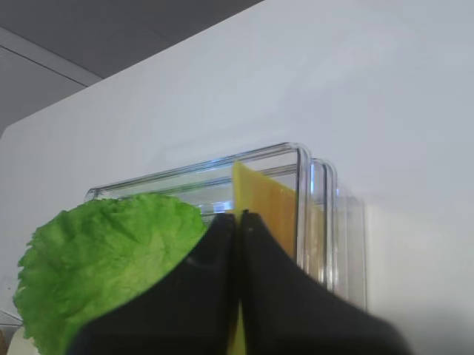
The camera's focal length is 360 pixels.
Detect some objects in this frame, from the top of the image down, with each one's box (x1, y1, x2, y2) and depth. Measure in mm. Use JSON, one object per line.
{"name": "clear plastic container", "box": [86, 143, 366, 308], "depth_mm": 161}
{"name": "green lettuce leaf", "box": [14, 194, 205, 355], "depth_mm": 257}

